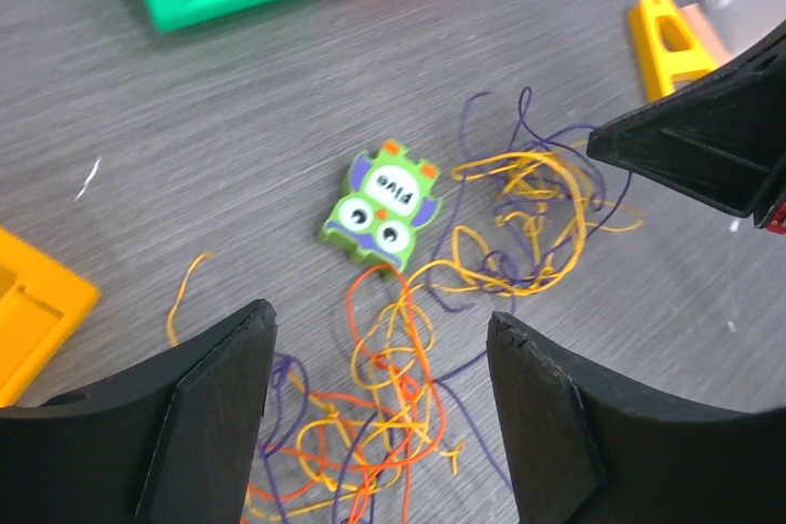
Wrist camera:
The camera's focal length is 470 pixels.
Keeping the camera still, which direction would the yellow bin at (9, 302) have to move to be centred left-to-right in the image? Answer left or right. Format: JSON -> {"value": "right"}
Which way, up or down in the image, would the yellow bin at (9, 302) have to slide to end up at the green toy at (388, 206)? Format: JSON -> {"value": "up"}
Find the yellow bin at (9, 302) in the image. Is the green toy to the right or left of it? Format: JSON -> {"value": "right"}
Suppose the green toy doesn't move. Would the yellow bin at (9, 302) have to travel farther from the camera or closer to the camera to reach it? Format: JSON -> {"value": "farther"}
